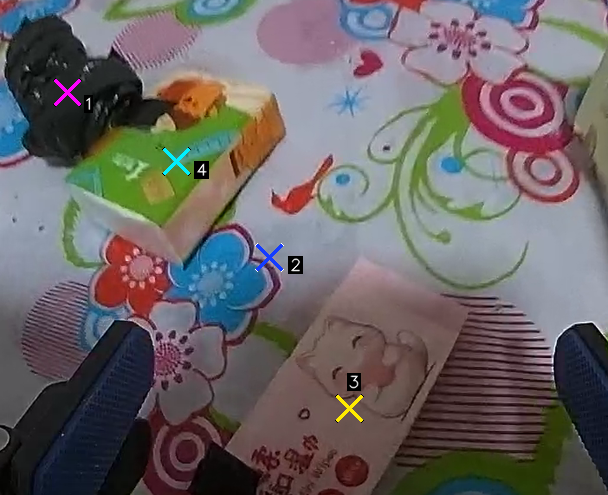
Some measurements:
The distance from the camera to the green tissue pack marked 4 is 177 millimetres.
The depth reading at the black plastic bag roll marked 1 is 197 millimetres.
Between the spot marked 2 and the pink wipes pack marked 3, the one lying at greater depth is the spot marked 2.
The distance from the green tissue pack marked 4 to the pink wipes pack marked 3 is 98 millimetres.
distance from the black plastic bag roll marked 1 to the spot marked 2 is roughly 109 millimetres
